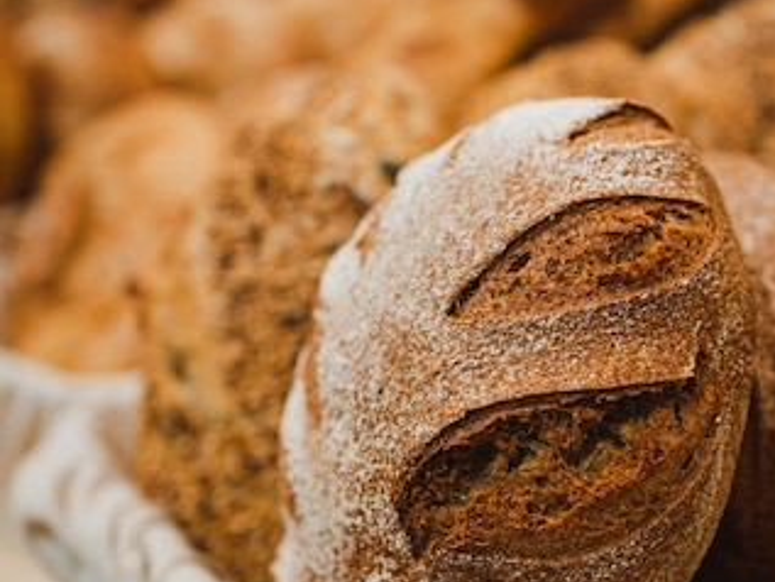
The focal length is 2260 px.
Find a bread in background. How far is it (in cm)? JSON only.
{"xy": [260, 297], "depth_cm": 92.0}
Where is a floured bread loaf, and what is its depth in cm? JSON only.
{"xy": [514, 409], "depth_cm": 74.6}
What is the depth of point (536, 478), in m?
0.750
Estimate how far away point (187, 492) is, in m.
0.935
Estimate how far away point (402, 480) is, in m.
0.765
